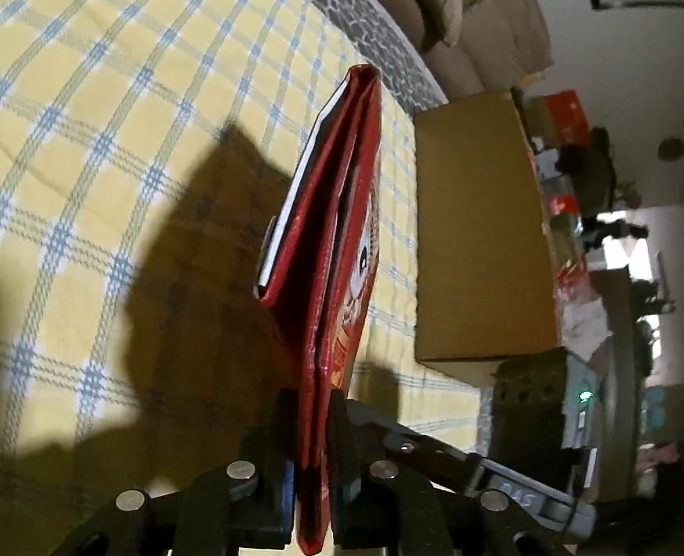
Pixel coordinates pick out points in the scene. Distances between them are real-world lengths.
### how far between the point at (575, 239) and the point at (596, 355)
122.6 cm

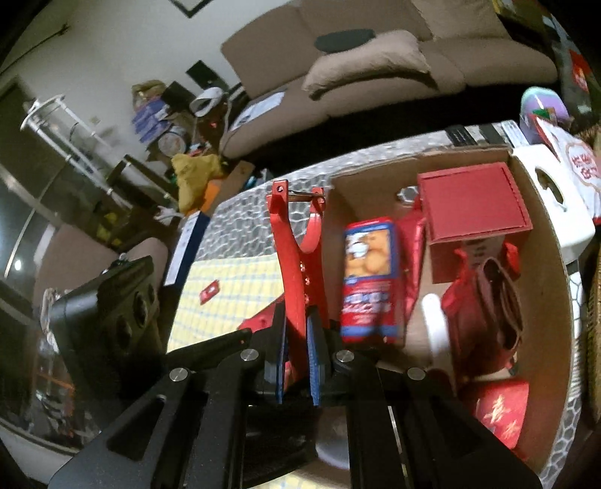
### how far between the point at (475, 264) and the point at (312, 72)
95.1 cm

